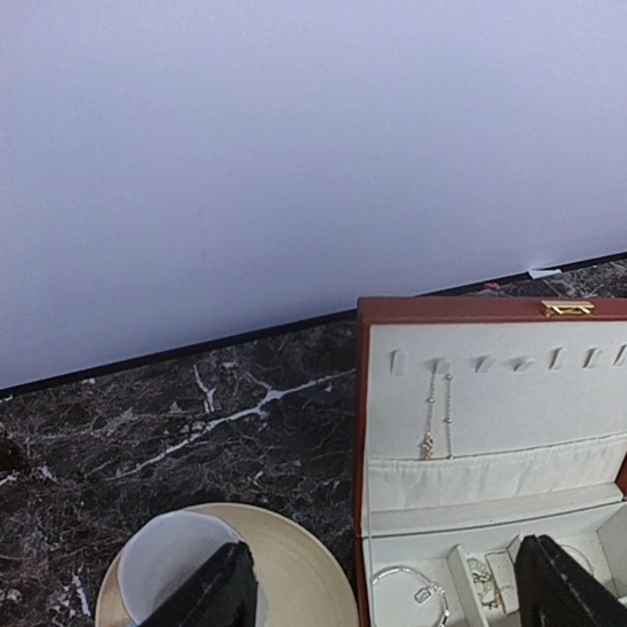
With the beige plate @ (306, 586) as the goal, is the required motion of the box lid to the left or to the right in the image?

left

Down or up in the picture: which way must the beige plate @ (306, 586) go to end up at the box lid?

up

